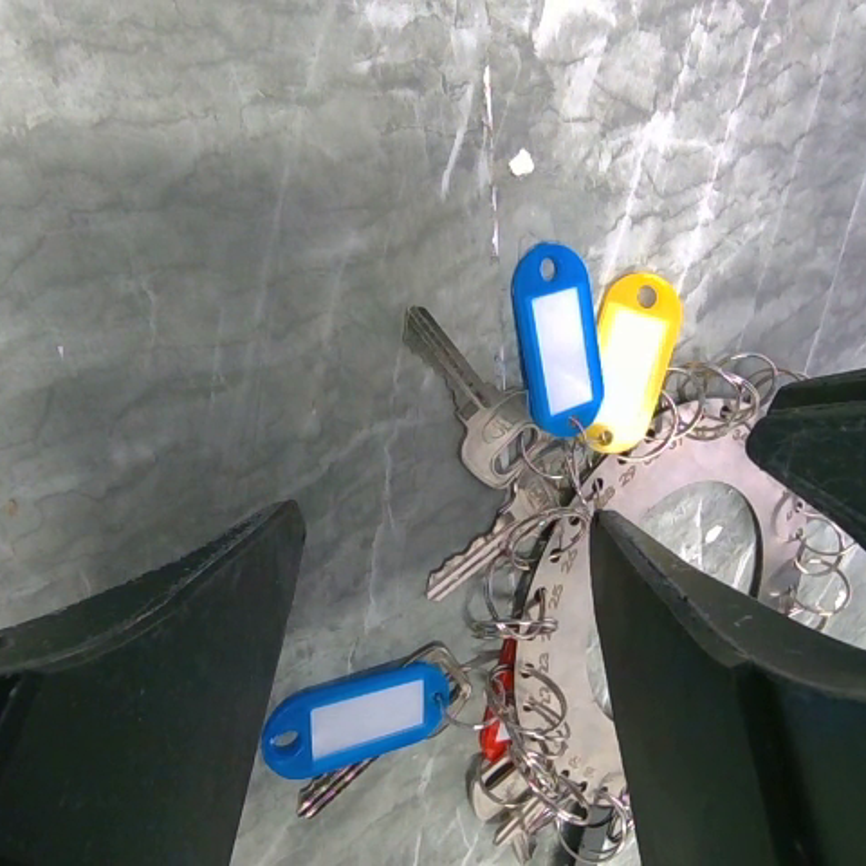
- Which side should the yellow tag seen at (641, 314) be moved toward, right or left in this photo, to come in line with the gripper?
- Left
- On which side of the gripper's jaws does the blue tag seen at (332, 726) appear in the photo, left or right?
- Left
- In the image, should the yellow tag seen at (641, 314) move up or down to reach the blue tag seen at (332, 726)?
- Down
